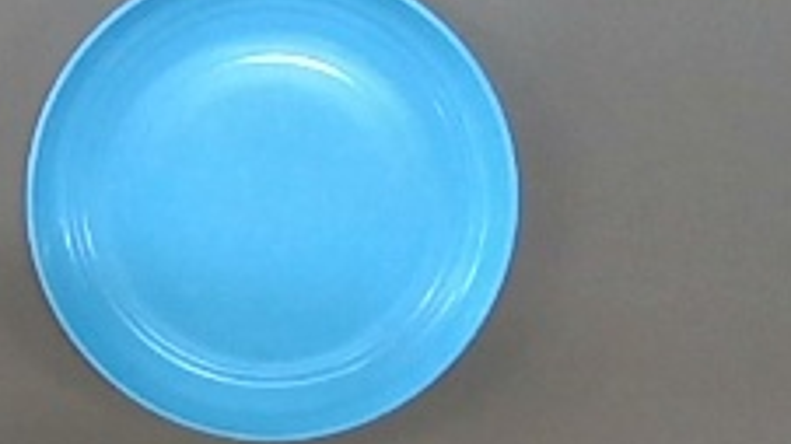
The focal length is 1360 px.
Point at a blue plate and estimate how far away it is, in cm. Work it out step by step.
Location: (274, 187)
Edge pixels: (101, 27), (443, 369)
Span in pixels = sqrt((443 - 101)^2 + (369 - 27)^2) = 484 px
Actual span: about 19.5 cm
Depth = focal length * actual span / span in pixels = 1360 * 19.5 / 484 = 54.8 cm
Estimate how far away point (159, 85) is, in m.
0.550
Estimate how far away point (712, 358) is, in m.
0.582
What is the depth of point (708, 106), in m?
0.557
